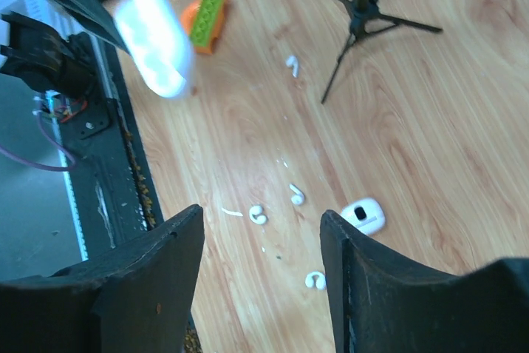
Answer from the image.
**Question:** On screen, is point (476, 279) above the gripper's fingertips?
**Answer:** No.

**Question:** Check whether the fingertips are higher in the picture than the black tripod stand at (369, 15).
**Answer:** No.

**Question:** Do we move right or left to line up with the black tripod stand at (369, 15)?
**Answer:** With respect to the fingers, the black tripod stand is located on the right.

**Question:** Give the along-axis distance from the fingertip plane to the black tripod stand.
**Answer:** The approach-axis offset between the TCP and the black tripod stand is 32.4 cm.

